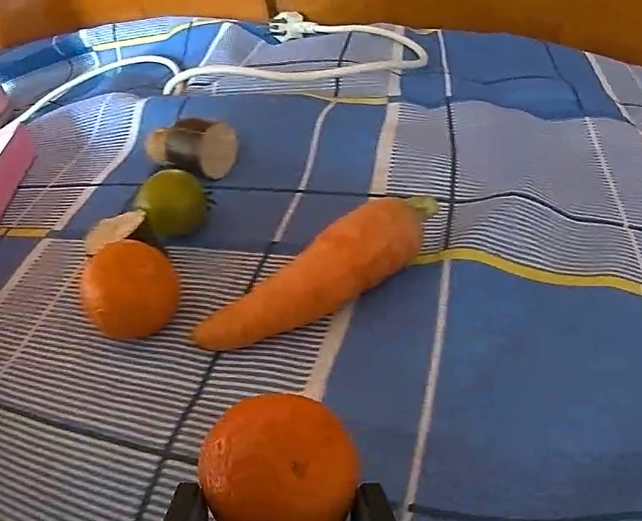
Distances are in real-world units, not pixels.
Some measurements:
<question>How much is the distance from pixel 376,19 to pixel 499,136? A rough figure will do.</question>
<answer>The distance is about 24 centimetres.</answer>
<question>which of pixel 269,404 and pixel 499,136 does the camera see from farther away</question>
<answer>Pixel 499,136, I'd say.</answer>
<question>What is the direct line distance between pixel 37,493 and pixel 294,494? A rough figure will do.</question>
<answer>My estimate is 10 centimetres.</answer>
<question>How far from the camera would you say pixel 37,493 is? A rough figure will do.</question>
<answer>I'd estimate 14 centimetres.</answer>
<question>Verify: pixel 294,494 has smaller depth from the camera than pixel 456,42. Answer yes or no.</question>
<answer>Yes.</answer>
